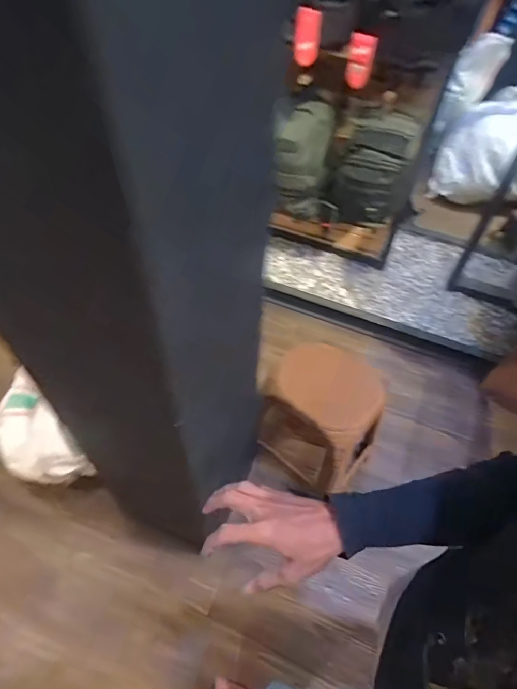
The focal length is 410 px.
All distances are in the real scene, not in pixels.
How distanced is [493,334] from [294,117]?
122.3 centimetres

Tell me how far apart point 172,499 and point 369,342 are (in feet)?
3.92

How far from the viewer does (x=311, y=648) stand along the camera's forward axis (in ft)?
3.70

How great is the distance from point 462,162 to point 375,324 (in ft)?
3.53

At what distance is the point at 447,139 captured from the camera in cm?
230.6

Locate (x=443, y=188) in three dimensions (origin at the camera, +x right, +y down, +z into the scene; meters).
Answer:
(1.037, -0.875, 2.274)

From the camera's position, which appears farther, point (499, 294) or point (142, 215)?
point (499, 294)

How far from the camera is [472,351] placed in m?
1.69

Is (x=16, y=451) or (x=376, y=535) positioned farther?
(x=16, y=451)

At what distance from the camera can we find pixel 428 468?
1461mm

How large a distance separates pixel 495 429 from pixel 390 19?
1380mm

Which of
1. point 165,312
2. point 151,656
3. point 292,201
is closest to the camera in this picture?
point 165,312

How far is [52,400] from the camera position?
802mm

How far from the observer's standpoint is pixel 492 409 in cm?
157.6

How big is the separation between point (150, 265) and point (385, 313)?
1.29 meters

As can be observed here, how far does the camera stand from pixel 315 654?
1.12m

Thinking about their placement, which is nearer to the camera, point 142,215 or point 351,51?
point 142,215

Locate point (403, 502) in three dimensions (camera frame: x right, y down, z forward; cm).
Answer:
(15.6, 17.1, 43.8)

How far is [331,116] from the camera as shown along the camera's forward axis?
4.814 ft

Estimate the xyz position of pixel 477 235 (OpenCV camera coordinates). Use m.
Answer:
(1.181, -0.587, 2.193)

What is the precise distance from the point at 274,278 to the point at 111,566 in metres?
1.33

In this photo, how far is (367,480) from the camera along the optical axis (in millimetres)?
1396

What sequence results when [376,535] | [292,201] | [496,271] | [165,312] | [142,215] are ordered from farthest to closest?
[496,271] → [292,201] → [165,312] → [142,215] → [376,535]
